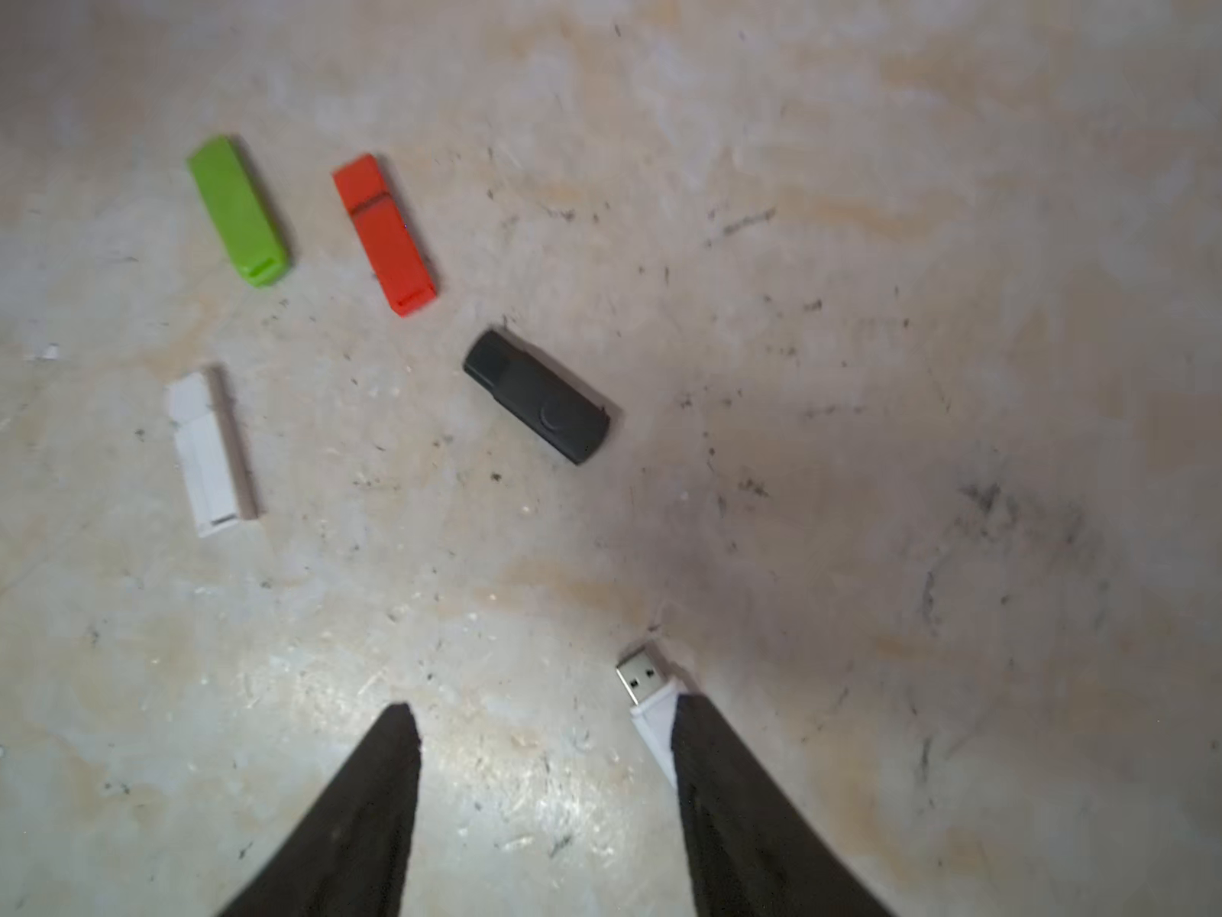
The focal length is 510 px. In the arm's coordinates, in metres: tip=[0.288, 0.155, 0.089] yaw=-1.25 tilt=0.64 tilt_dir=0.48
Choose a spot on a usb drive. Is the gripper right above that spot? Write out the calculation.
Usb drive: at (646, 689)
Spot straight below the gripper: (569, 656)
Error right in the image ≈ 0.024 m
Error up in the image ≈ -0.008 m
Image right, in the arm's axes = (cos(yaw), sin(yaw)) = (cos(-1.25), sin(-1.25)) = (0.315, -0.949)
Image up, in the arm's axes = (-sin(yaw), cos(yaw)) = (0.949, 0.315)
Move = error right · image right + error up · image up = 0.024 · (0.315, -0.949) + (-0.008) · (0.949, 0.315) = (0.000, -0.025) m
Goal = tip + move = (0.288, 0.155) + (0.000, -0.025) = (0.288, 0.130) m
Length of the move = √(0.000² + (-0.025)²) = 0.025 m
Lined up (within 0.02 m)? 0.025 ≥ 0.02, so no
